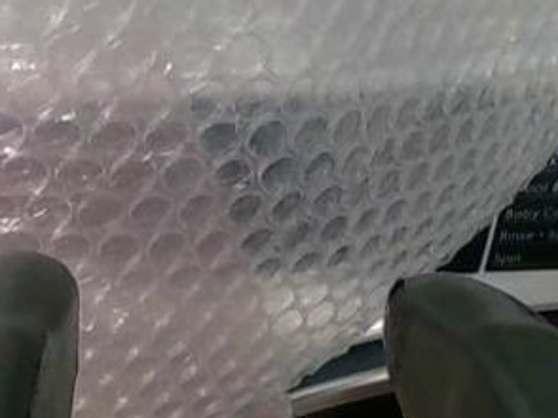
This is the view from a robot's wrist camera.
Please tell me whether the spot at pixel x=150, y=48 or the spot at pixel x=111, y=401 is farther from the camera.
spot at pixel x=111, y=401
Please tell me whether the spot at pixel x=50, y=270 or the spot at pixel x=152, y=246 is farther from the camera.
spot at pixel x=152, y=246
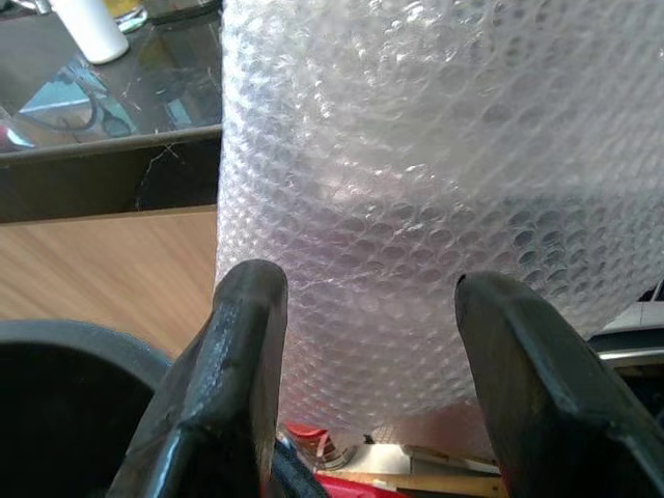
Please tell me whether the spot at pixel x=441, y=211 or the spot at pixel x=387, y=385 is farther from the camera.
spot at pixel x=387, y=385
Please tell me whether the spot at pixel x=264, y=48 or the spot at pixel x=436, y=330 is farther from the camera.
spot at pixel x=436, y=330
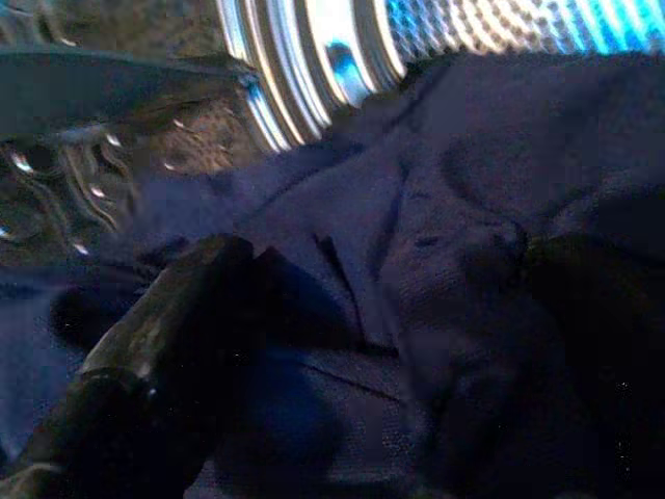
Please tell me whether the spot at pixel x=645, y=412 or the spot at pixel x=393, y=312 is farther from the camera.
spot at pixel x=393, y=312
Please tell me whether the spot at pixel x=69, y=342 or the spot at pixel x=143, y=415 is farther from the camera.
spot at pixel x=69, y=342
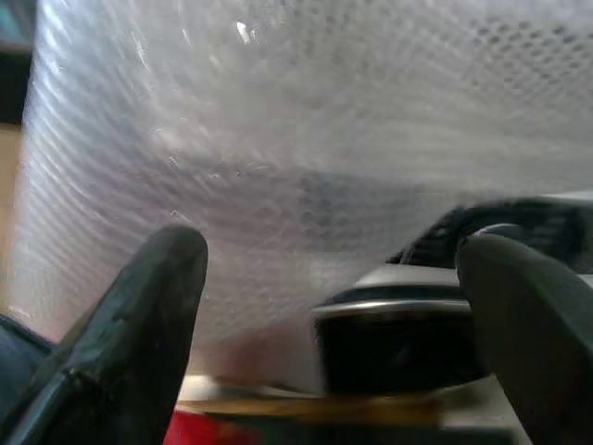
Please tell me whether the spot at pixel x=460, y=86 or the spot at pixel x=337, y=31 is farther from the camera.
spot at pixel x=460, y=86
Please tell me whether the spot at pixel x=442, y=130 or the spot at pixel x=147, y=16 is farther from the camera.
spot at pixel x=442, y=130
